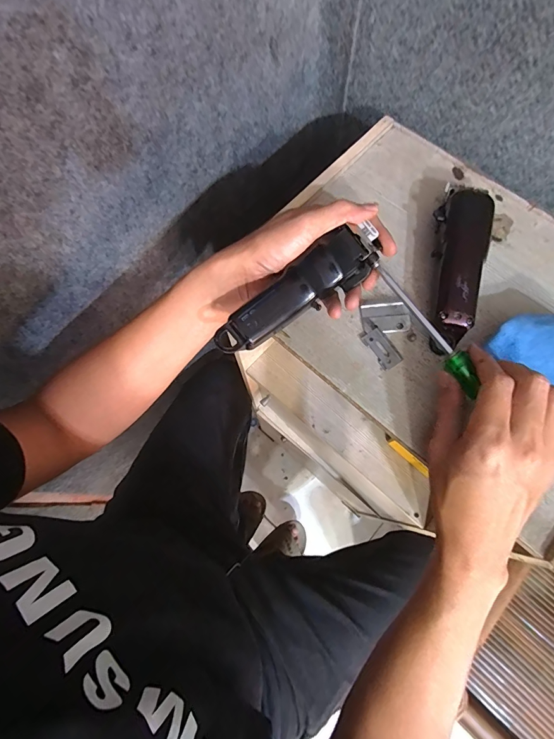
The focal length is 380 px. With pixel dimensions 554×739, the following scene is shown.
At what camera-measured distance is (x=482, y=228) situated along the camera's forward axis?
0.36m

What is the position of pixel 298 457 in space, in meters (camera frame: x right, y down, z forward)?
(0.068, 0.281, 1.212)

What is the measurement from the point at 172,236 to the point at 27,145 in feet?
0.70

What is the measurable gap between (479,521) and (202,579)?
29.2cm

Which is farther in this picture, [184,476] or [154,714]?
[184,476]

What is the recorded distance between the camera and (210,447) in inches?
27.03

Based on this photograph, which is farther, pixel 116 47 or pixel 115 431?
pixel 115 431

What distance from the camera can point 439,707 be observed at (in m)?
0.30

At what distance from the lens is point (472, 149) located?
0.45 metres

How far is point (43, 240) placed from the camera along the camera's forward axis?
37.4cm

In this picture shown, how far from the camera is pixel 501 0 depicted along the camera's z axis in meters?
0.34

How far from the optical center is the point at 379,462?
599 mm

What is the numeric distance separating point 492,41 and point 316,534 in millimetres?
1104

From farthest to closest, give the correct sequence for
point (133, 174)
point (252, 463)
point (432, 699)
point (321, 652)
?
point (252, 463)
point (321, 652)
point (133, 174)
point (432, 699)

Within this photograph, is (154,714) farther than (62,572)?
No

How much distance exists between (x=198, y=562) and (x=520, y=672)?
771 millimetres

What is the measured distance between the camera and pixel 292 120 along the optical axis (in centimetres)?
55.4

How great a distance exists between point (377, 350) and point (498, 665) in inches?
32.97

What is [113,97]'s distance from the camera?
1.091 feet

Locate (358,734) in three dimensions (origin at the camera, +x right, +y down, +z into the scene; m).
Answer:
(0.069, 0.309, 0.319)

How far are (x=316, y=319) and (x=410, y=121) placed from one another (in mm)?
308

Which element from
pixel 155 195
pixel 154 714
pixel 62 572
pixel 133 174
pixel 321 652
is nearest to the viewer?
pixel 154 714

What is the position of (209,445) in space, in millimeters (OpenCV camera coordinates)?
(-124, 139, 687)
